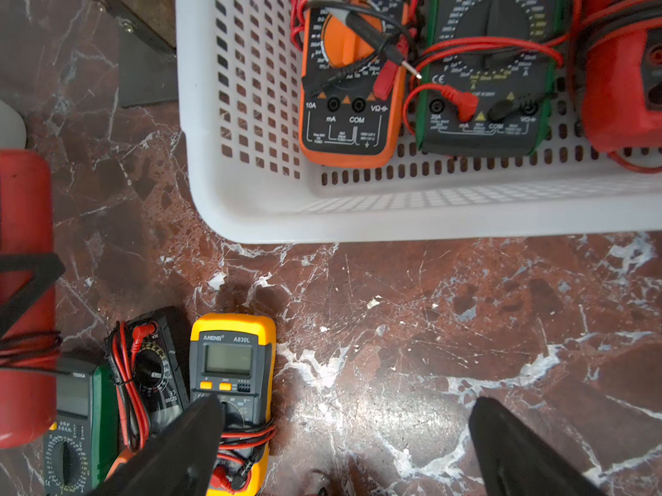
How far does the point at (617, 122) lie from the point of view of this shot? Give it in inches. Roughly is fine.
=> Roughly 6 in.
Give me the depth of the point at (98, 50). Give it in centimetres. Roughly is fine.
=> Roughly 33 cm.
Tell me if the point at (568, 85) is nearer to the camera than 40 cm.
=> Yes.
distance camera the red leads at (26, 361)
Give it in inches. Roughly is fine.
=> Roughly 8 in.
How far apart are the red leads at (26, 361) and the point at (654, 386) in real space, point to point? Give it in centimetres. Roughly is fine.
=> Roughly 43 cm.
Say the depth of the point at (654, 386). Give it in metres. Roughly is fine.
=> Roughly 0.18 m.
